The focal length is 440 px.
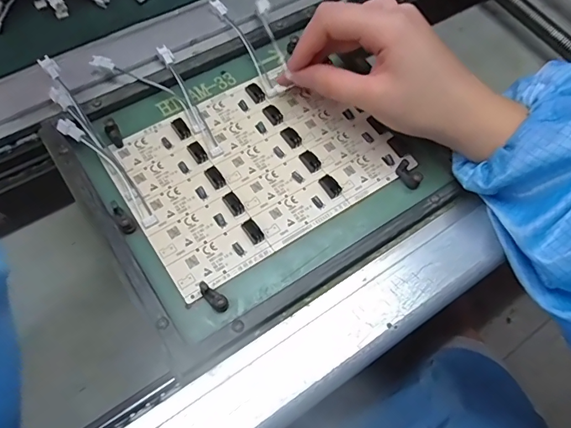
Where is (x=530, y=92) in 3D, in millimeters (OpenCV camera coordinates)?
(162, -81, 297)

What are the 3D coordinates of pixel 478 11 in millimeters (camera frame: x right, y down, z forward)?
(236, -249, 550)

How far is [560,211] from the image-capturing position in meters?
0.252

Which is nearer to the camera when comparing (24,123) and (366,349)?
(366,349)

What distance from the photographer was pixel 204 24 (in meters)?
0.354

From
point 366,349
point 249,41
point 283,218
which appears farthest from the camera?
point 249,41

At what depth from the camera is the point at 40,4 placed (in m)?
0.348

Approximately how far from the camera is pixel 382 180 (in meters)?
0.320

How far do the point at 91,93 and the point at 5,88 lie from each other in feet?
0.250

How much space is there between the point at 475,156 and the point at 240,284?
0.176m

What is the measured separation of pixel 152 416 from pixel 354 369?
0.116m

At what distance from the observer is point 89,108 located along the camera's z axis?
12.03 inches

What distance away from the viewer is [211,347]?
250 mm

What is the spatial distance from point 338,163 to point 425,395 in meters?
0.329

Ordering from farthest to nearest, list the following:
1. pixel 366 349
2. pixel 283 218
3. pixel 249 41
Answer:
pixel 249 41 > pixel 283 218 > pixel 366 349

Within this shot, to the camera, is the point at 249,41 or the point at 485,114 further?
the point at 249,41

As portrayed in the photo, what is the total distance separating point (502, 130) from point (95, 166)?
0.874ft

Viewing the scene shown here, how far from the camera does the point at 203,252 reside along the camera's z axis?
11.12 inches

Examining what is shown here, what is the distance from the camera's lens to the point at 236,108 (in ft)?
1.089

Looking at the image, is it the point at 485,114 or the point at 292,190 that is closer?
the point at 485,114

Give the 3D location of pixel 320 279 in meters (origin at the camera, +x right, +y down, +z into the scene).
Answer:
(0.022, 0.042, 0.275)

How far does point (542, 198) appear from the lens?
0.263 m

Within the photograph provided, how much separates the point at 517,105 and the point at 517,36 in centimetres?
31.1
